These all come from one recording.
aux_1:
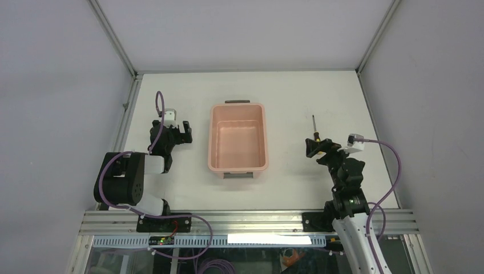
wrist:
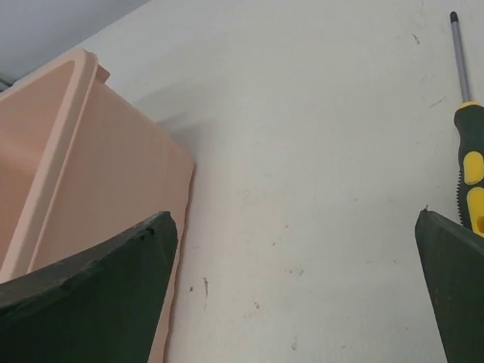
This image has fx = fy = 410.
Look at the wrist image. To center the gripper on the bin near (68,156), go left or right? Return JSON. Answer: {"answer": "left"}
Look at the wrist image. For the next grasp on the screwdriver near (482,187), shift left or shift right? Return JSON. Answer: {"answer": "right"}
